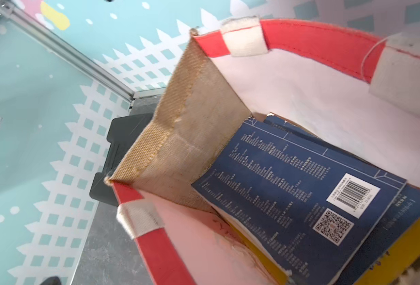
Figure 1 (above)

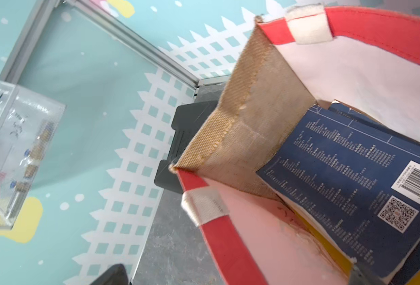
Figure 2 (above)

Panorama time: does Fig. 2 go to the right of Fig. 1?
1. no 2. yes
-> 1
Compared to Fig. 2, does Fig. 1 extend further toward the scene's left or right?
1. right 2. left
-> 1
